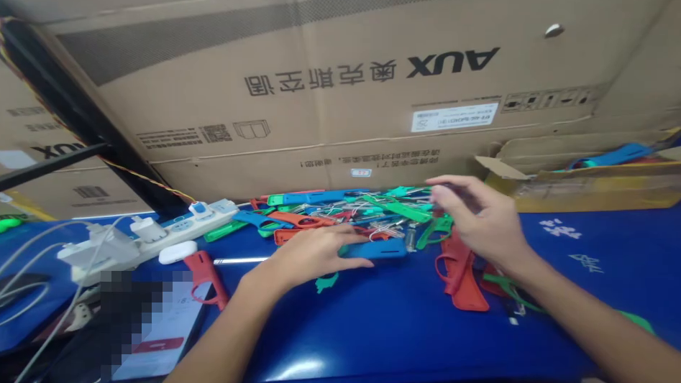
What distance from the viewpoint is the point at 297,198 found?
0.49 metres

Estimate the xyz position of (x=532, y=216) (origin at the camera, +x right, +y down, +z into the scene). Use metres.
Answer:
(0.353, 0.061, 0.444)

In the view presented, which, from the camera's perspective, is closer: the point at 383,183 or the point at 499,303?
the point at 499,303

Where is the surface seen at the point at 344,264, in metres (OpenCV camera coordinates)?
(0.004, 0.123, 0.296)

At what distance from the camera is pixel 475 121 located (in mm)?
430

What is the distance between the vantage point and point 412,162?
49.1 centimetres

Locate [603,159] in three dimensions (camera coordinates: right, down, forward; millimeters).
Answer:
(490, -79, 455)

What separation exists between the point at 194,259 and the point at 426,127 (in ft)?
1.65

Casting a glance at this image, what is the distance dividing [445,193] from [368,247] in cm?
14.7

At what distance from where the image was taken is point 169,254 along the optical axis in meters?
0.39

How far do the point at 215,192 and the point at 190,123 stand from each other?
0.699 feet

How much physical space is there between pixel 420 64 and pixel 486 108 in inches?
6.33

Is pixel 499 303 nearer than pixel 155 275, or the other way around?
pixel 499 303

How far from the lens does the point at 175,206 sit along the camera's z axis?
0.52m

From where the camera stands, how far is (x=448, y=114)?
0.41 metres

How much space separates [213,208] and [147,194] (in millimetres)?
147

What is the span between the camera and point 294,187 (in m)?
0.52

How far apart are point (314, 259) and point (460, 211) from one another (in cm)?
17.3

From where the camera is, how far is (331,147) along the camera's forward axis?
1.487 ft

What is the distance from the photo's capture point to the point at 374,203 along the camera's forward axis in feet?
1.56
